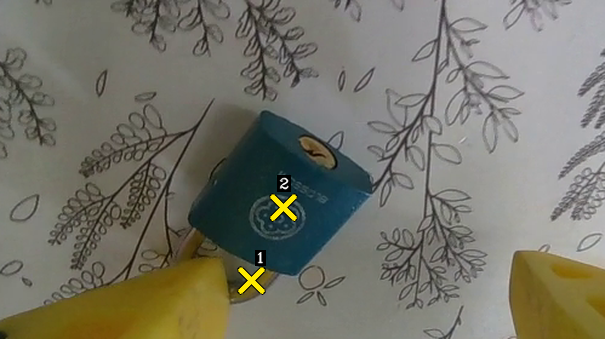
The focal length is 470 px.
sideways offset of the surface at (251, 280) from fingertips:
left 0.9 inches
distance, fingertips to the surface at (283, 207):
0.9 inches
